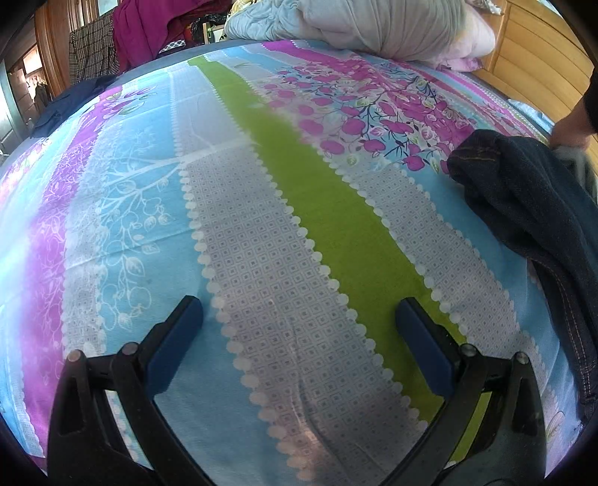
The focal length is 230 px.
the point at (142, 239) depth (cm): 13.1
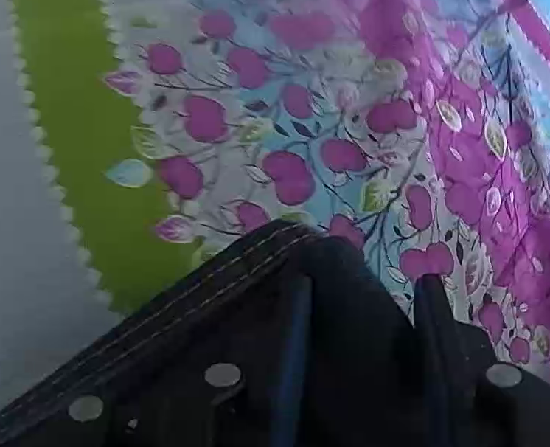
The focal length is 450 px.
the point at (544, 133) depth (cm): 26.6
